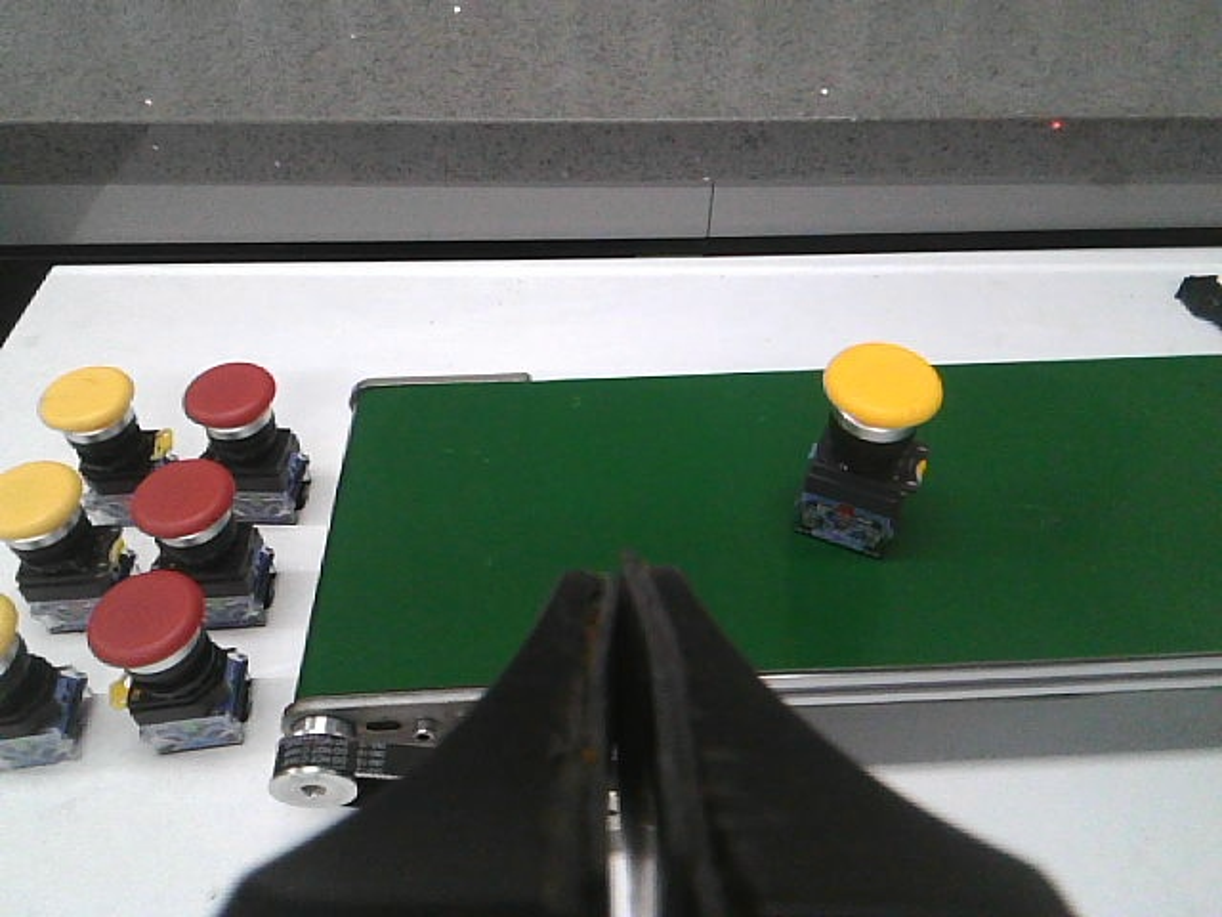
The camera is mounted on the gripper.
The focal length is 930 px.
What sign is the yellow button at [881, 383]'s horizontal offset from centre if rightward counts as positive, negative or positive? positive
From the camera's view, can you rule out the red button at [149, 616] being to the right of the yellow button at [881, 383]? yes
If the image were mistakenly rotated 180 degrees, which side of centre would the red button at [149, 616] land on, left or right? right
A graduated filter darkens the photo progressively toward its bottom edge. Which of the yellow button at [881, 383] or the red button at [149, 616] gets darkened more? the red button
